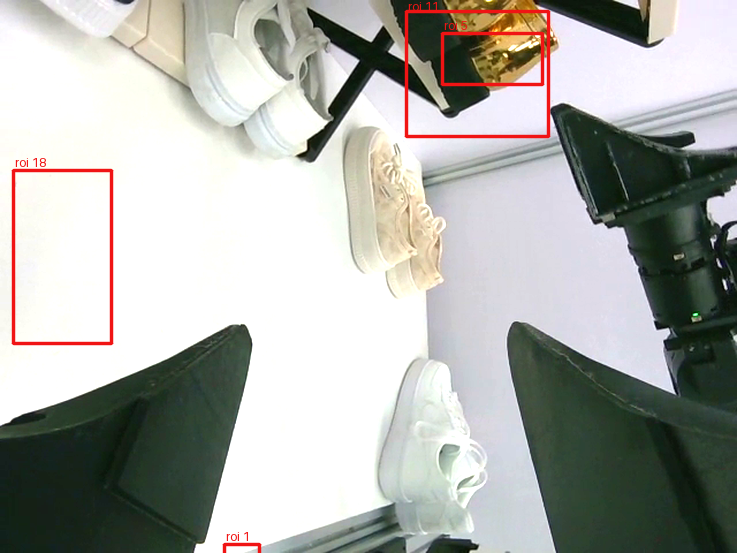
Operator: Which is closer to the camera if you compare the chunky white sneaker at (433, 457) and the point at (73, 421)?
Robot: The point at (73, 421).
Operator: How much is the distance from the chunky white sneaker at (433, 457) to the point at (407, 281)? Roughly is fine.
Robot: Approx. 29 centimeters.
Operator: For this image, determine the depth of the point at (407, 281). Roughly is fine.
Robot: Approx. 79 centimeters.
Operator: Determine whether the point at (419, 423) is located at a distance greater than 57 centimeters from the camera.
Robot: Yes.
